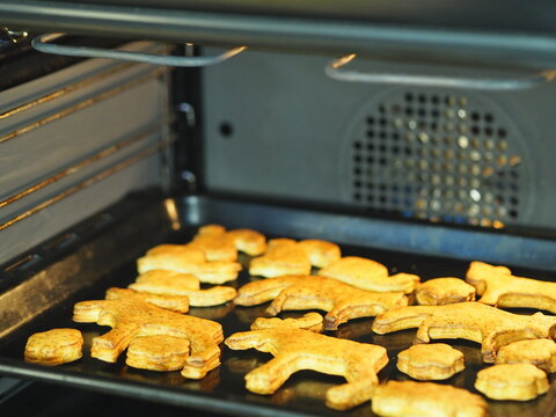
the animal-shaped cookie at column 317, row 297 depth: 1097 mm
depth to the round cookie at column 512, row 381: 971 mm
depth reading for the circular fan grille: 1196 mm
the spot at column 291, row 35 camera range: 909 mm
